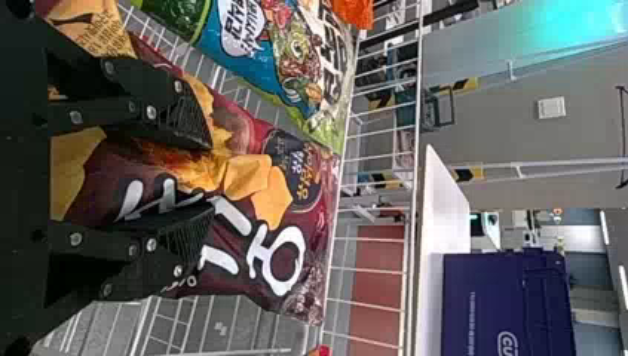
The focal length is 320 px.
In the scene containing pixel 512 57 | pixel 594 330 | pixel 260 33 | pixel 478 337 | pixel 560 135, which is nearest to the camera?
pixel 260 33

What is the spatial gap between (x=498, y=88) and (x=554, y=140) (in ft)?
1.587

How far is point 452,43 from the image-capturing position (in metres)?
2.309

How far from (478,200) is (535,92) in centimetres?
77.2

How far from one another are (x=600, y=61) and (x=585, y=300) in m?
9.270

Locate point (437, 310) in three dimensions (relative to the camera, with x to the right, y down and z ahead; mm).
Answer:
(376, 406, 975)

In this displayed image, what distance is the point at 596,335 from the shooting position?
769.3cm

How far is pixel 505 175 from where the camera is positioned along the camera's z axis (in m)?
1.771

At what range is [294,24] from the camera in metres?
0.250

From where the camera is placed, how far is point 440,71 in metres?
2.301

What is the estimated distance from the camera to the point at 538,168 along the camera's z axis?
1717 millimetres

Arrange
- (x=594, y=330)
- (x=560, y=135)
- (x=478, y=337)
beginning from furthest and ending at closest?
(x=594, y=330), (x=560, y=135), (x=478, y=337)

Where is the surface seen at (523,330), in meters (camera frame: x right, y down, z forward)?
(0.557, 0.405, 0.841)

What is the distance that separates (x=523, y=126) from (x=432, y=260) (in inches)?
51.41

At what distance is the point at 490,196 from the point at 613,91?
847mm

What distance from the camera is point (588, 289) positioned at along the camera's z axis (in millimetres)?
8275

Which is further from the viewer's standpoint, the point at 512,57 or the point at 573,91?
the point at 512,57

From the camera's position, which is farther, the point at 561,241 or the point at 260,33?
the point at 561,241

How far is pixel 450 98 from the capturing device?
1684 mm

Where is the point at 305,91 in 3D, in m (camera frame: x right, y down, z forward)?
(-0.007, -0.068, 0.254)

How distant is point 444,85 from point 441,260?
159.0cm

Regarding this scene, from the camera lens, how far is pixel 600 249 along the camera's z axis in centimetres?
785.1

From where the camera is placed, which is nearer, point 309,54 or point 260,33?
point 260,33
